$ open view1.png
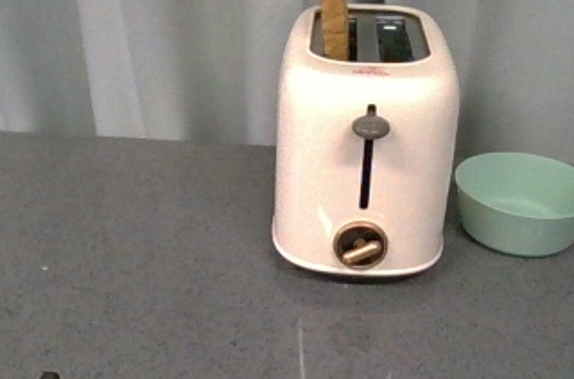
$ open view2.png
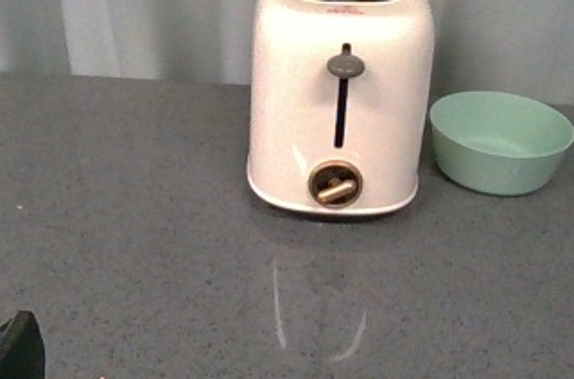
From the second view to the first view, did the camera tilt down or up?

up

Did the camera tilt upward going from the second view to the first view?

yes

